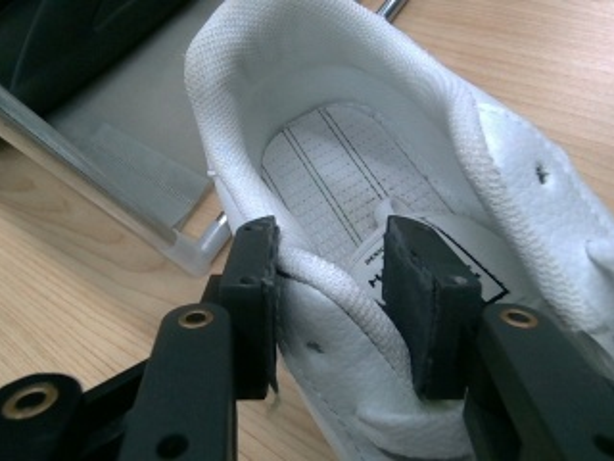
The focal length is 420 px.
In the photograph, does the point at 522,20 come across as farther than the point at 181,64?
No

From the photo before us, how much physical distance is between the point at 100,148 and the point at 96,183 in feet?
0.457

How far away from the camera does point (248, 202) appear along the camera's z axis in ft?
0.388

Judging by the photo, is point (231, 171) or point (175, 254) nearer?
point (231, 171)

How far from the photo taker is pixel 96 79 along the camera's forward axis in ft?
0.909

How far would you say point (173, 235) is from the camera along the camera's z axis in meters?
0.173

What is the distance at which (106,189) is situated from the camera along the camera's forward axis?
5.25 inches

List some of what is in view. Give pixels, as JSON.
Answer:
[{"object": "white leather lace-up sneaker", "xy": [490, 239]}]

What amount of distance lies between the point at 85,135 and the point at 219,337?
24.2 cm

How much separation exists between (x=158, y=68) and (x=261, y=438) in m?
0.230

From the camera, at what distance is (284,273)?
3.72 inches

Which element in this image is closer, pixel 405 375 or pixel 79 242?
pixel 405 375

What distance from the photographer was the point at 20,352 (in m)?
0.211

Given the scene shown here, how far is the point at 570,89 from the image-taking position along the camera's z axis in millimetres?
206

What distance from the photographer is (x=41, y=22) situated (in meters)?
0.238

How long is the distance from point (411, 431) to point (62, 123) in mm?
278

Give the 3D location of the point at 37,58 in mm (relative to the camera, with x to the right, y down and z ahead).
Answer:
(-161, -102, 243)

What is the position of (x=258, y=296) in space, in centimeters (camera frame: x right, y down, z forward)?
(-0.9, 1.2, 7.4)
